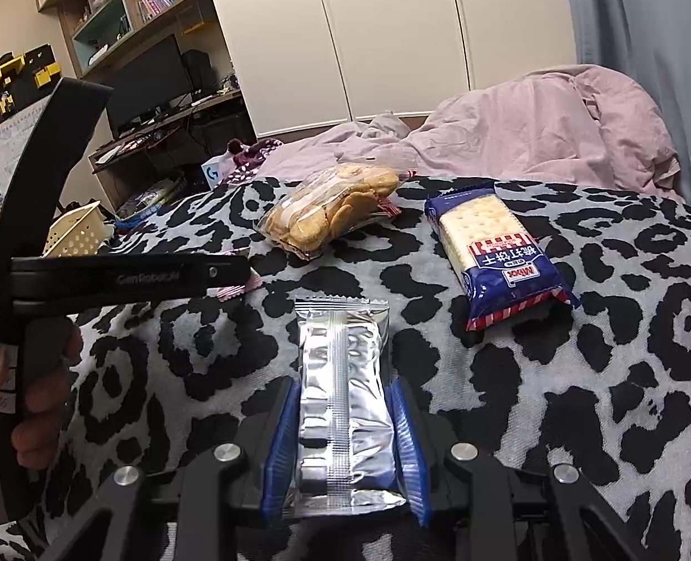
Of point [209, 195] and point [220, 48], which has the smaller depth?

point [209, 195]

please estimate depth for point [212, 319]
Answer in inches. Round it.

about 8 inches

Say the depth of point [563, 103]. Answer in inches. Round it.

about 22 inches

